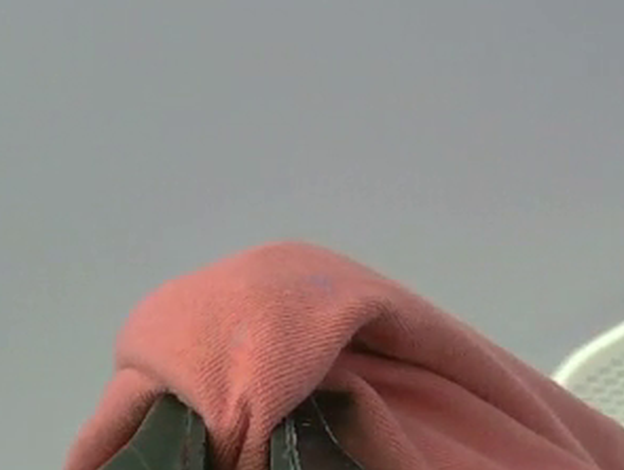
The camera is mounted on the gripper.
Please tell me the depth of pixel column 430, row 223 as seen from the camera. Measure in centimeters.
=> approximately 60.2 centimeters
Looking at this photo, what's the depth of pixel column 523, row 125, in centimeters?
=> approximately 57.5 centimeters
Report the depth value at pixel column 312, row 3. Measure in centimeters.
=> approximately 50.9 centimeters
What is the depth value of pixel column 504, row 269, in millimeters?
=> approximately 634 millimeters
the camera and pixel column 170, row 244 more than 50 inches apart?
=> no
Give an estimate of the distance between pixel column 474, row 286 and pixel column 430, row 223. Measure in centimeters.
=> approximately 7.1 centimeters
